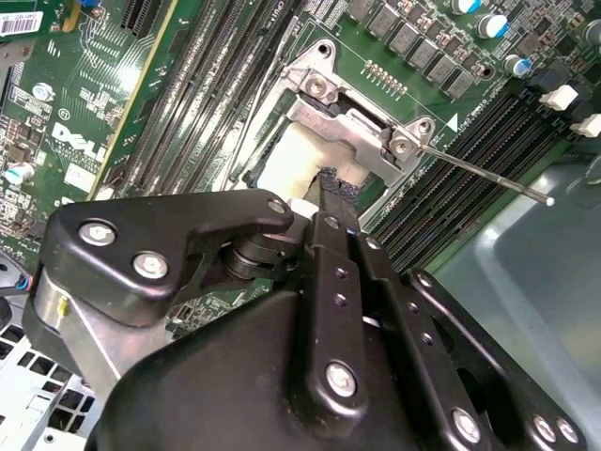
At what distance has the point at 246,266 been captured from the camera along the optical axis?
10.8cm

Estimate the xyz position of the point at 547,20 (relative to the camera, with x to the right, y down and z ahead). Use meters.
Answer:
(0.097, -0.080, 0.144)

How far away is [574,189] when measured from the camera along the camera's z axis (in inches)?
6.50

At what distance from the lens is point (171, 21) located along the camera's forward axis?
0.399 feet

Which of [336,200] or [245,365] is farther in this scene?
[336,200]

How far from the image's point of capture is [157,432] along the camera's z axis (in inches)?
1.90

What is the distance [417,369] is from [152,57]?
12.3 cm

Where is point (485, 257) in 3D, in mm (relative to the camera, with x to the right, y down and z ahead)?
(94, 17, 187)

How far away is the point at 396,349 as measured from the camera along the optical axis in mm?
83

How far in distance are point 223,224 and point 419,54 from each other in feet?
0.353

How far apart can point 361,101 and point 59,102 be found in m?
0.134

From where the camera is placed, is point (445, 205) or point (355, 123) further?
point (445, 205)

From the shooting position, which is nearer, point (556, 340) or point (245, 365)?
point (245, 365)

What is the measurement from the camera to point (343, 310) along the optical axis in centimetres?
7.9

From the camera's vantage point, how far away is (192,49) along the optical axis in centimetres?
15.0

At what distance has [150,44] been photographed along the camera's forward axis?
152mm

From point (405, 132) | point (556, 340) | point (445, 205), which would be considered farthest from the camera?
point (445, 205)

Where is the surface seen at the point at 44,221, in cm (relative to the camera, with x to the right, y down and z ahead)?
(-13.7, -0.1, 19.8)

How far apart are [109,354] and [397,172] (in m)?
0.135

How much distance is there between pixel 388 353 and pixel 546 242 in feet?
0.399

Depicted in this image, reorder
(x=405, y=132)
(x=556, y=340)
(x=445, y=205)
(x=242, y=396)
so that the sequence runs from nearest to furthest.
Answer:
(x=242, y=396), (x=556, y=340), (x=405, y=132), (x=445, y=205)

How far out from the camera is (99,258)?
0.064 meters

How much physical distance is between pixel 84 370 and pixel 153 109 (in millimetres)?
121
